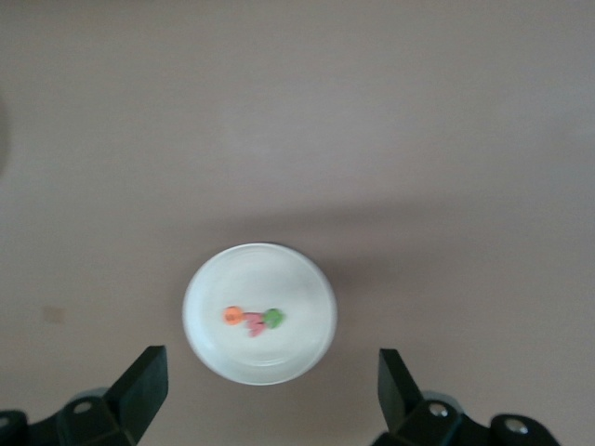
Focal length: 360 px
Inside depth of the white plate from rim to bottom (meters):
0.019
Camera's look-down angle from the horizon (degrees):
82
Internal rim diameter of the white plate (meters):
0.188
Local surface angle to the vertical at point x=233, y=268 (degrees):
83
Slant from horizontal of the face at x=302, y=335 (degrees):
16
